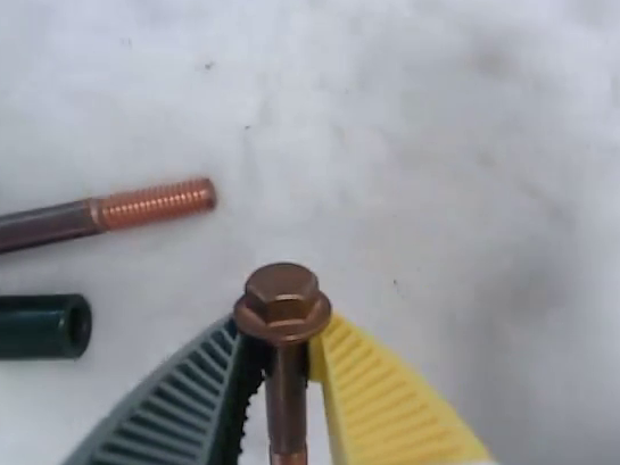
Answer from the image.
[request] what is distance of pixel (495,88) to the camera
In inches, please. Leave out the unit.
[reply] 5.3
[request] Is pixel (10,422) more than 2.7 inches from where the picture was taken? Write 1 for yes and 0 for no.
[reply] 1
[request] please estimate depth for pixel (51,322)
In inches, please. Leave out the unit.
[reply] 5.6
